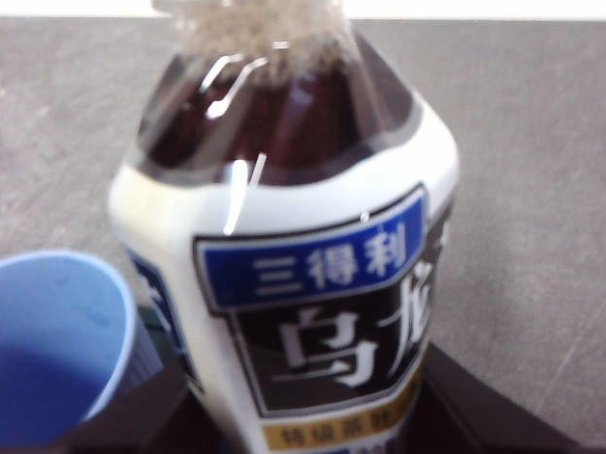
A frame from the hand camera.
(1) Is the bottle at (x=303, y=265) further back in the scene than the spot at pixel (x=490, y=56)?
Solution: no
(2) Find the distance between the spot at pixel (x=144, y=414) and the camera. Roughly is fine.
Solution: 75 mm
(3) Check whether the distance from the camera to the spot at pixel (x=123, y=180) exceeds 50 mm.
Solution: yes
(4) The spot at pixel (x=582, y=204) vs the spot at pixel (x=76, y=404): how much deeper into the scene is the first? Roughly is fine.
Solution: 95 mm
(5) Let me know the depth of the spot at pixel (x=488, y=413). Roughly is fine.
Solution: 74 mm
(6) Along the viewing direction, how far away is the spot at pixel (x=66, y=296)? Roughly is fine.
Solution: 163 mm
